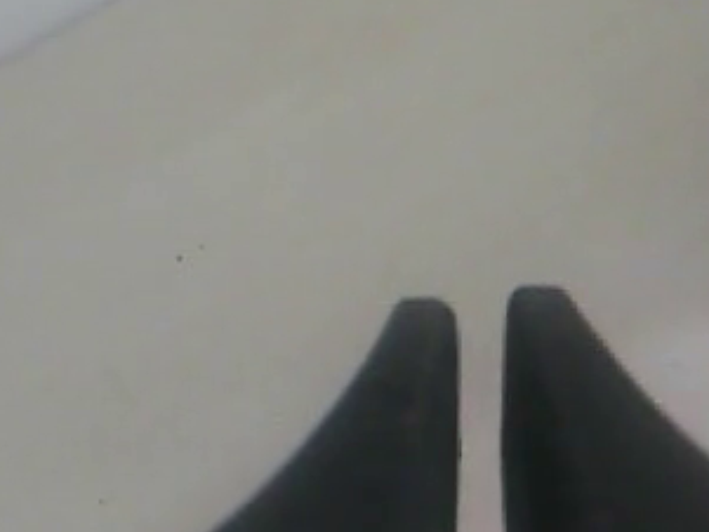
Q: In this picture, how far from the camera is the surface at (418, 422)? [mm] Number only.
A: 90
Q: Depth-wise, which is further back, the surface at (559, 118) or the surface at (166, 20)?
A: surface at (166, 20)
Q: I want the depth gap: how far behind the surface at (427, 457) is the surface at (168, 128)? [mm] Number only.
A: 310
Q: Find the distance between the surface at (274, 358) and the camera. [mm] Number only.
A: 316
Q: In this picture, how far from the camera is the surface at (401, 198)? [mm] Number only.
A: 322
